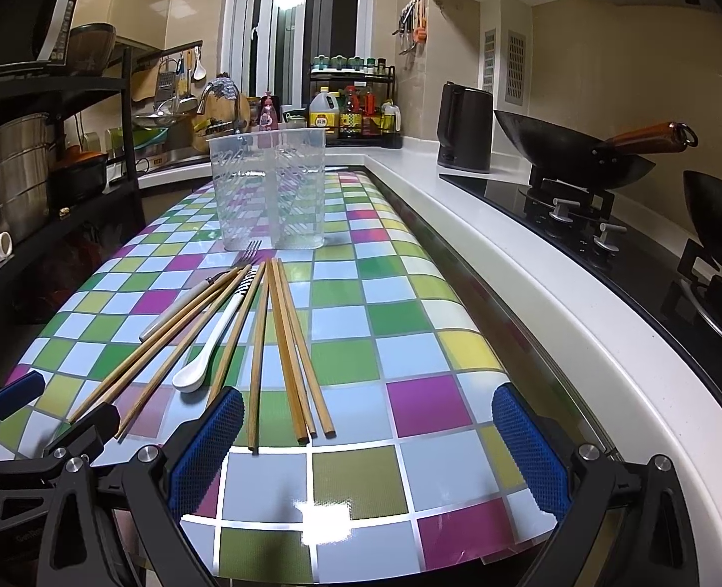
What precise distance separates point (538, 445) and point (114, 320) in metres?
0.364

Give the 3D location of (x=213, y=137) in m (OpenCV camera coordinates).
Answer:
(-0.683, -0.726, 1.174)

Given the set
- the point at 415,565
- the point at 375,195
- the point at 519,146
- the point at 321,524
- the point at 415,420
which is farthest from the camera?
the point at 375,195

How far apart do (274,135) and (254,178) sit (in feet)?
0.201

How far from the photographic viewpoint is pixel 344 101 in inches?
47.44

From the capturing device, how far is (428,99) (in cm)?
95.2

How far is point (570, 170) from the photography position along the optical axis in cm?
41.0

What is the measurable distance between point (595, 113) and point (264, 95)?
1483 mm

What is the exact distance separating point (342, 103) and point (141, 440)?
1431 mm

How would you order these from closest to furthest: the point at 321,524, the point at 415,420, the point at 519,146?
the point at 321,524 → the point at 415,420 → the point at 519,146

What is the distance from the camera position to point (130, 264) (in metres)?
0.353

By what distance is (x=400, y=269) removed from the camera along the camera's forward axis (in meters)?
0.346

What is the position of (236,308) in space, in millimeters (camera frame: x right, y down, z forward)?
(-118, 13, 273)

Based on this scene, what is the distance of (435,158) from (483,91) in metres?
0.369

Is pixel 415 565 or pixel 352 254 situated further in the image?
pixel 352 254

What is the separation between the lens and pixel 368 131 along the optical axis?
1275mm

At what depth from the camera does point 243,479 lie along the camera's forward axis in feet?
0.457

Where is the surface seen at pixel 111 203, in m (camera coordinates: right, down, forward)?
(-0.773, -0.287, 0.687)

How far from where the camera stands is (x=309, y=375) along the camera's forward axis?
0.208m

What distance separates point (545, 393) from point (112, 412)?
1.019 ft

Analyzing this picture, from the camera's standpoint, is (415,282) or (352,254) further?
(352,254)

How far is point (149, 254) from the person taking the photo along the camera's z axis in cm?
38.3

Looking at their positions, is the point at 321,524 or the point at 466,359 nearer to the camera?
the point at 321,524
